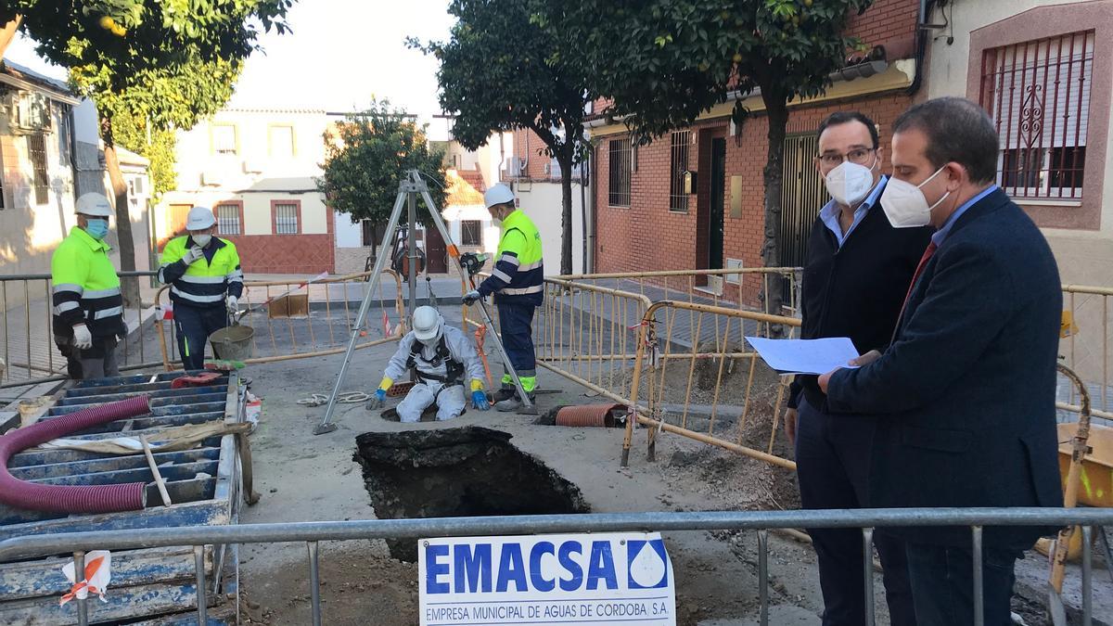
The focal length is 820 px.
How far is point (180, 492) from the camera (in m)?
3.555
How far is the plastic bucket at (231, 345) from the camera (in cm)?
671.1
